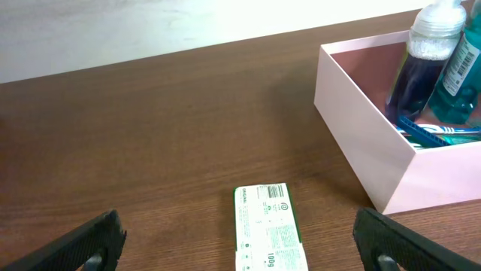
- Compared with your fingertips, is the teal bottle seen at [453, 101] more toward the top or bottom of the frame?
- Top.
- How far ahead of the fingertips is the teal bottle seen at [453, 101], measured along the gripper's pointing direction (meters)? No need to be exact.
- 0.20 m.
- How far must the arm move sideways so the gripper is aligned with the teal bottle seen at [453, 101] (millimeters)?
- 251 mm to the right.
